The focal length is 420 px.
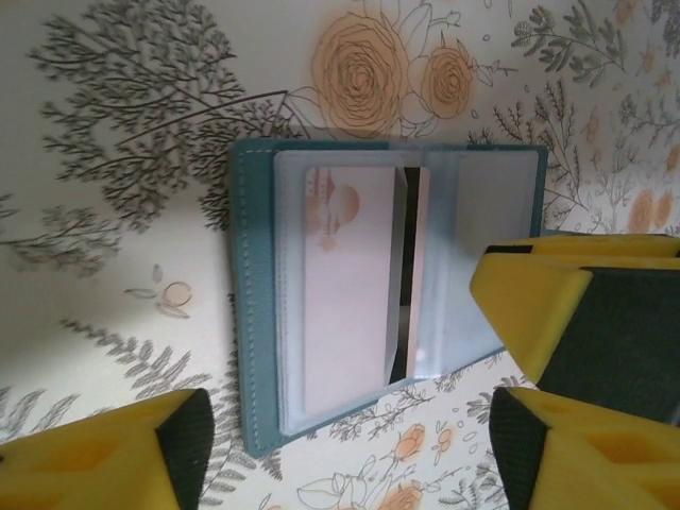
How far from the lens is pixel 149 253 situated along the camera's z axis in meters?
0.11

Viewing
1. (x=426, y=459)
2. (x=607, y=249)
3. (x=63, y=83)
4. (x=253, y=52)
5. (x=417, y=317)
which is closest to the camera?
(x=63, y=83)

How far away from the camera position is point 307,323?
0.14 meters

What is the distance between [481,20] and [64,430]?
186 millimetres

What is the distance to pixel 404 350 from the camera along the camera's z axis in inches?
6.58

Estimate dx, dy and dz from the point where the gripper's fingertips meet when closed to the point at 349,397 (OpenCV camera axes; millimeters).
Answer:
(0, 19, 61)

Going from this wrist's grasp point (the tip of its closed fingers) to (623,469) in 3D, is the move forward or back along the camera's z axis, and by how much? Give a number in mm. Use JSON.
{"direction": "back", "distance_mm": 36}

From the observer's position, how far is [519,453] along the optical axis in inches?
3.15

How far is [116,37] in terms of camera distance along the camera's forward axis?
97 mm

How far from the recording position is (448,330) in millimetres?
181

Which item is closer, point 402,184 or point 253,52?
point 253,52

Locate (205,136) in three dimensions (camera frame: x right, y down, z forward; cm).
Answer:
(-3.8, -3.3, 11.4)

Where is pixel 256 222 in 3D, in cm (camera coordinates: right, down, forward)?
(-2.5, -1.0, 12.0)

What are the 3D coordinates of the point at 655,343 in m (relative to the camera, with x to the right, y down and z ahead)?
(0.076, 0.022, 0.100)

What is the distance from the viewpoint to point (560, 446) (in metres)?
0.07

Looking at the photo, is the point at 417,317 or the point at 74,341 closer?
the point at 74,341

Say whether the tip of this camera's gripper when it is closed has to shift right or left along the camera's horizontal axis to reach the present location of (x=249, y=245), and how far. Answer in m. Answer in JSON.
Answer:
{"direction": "left", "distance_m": 0.029}

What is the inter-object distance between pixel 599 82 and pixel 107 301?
25.5cm

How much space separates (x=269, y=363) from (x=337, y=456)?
6.5 centimetres

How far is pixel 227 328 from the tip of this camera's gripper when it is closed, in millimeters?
54

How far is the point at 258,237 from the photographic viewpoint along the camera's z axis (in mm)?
121

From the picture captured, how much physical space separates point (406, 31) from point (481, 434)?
209mm

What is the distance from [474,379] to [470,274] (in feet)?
0.23

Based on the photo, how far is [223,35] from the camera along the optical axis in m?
0.11

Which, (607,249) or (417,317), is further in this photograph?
(417,317)

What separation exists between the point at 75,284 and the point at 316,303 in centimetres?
6.8

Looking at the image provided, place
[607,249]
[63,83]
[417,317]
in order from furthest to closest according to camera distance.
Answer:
[417,317], [607,249], [63,83]
